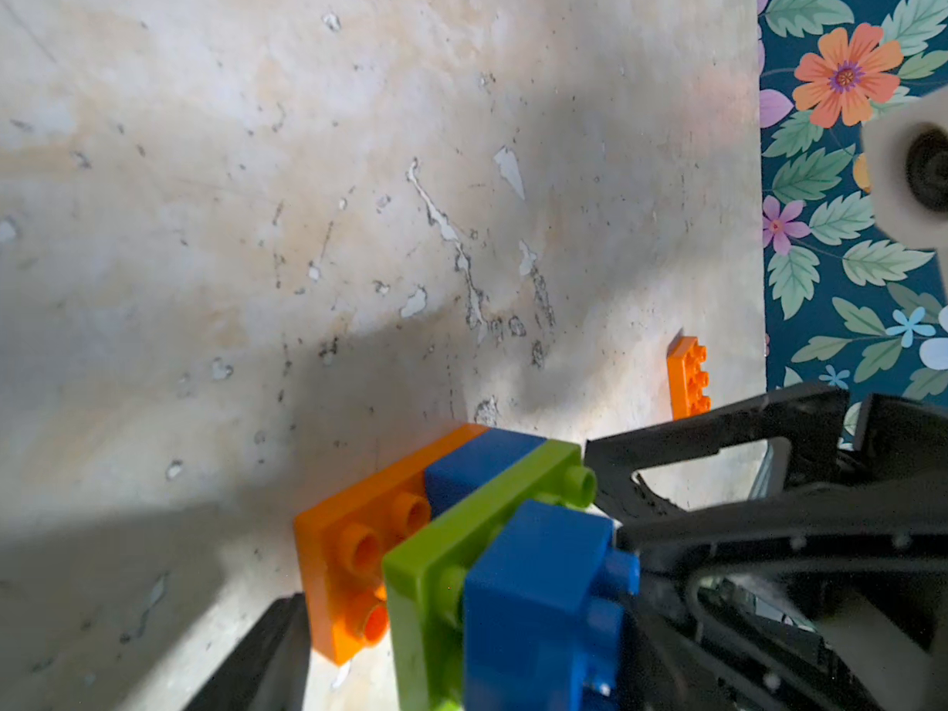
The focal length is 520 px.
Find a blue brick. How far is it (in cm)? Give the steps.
Pixel: (544, 584)
Edges: (463, 633), (619, 656)
Apparent size = √((619 − 463)² + (656 − 633)²) = 158 px
Actual size ≈ 2.5 cm
Depth = focal length × actual size ÷ apparent size = 520 × 2.5 ÷ 158 = 8.2 cm
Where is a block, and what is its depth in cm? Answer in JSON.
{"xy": [425, 570], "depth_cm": 8.7}
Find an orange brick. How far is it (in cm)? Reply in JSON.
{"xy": [683, 365], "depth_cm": 30.8}
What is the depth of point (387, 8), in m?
0.134
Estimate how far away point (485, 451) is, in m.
0.134
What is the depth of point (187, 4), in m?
0.097
